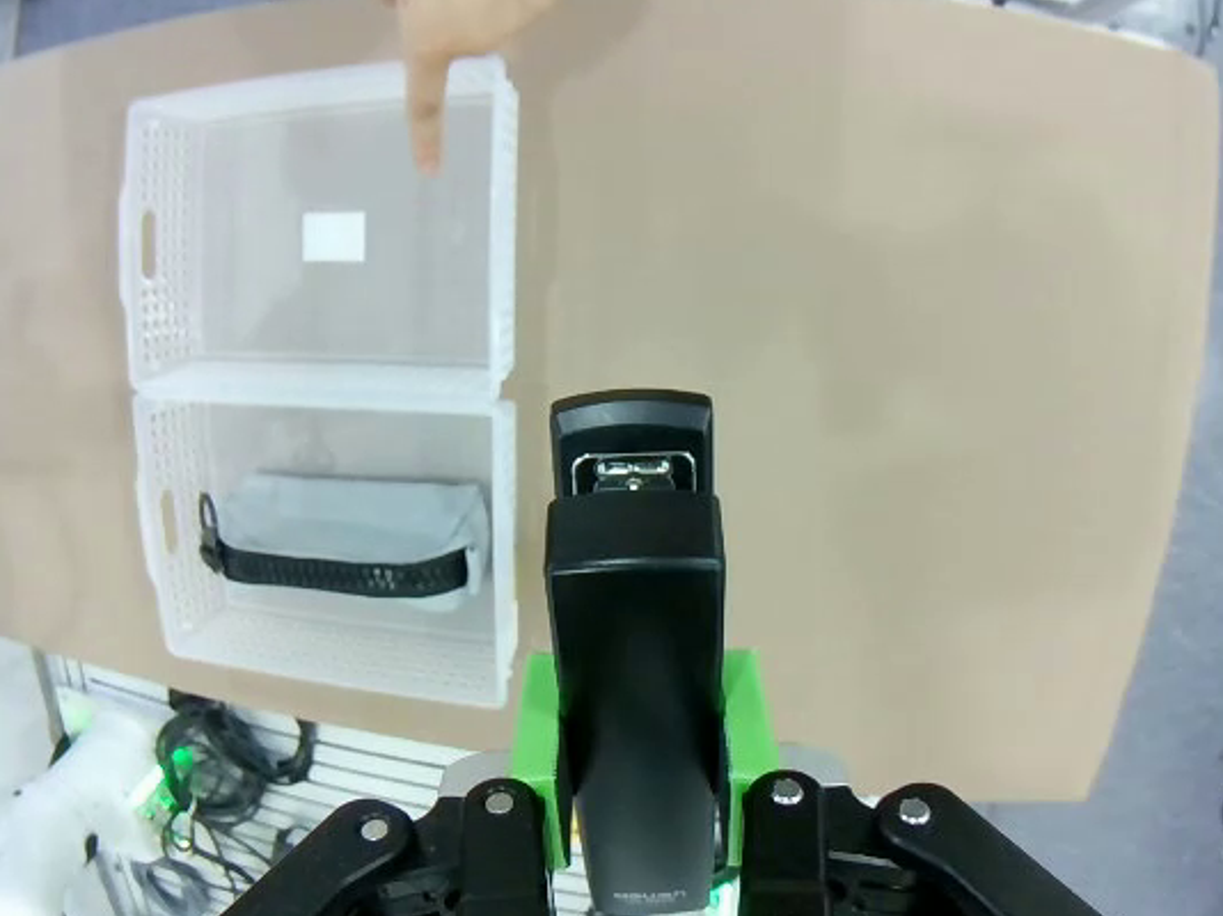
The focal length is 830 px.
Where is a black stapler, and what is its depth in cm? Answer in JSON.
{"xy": [633, 594], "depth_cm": 11.5}
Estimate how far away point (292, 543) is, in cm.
56.3
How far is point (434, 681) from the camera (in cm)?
57.5
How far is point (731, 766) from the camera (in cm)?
11.4
